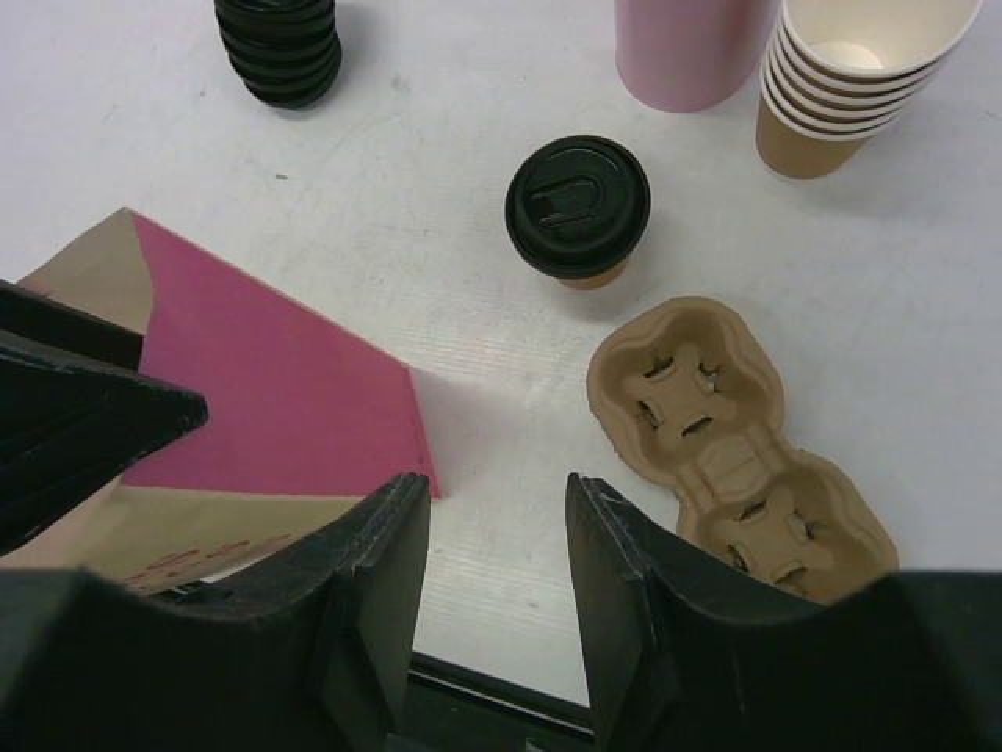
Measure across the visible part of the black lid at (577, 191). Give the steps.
Physical size ≈ 8.5 cm
Opposite edges: (577, 137), (577, 278)
Size in pixels = 278 − 137 = 141 px
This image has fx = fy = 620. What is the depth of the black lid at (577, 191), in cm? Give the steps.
Depth = focal length × physical size ÷ size in pixels = 620 × 8.5 ÷ 141 = 37.4 cm
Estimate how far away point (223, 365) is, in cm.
25.2
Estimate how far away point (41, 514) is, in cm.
17.5
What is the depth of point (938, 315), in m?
0.409
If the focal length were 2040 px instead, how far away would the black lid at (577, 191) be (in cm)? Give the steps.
Depth = focal length × physical size ÷ size in pixels = 2040 × 8.5 ÷ 141 = 123.0 cm
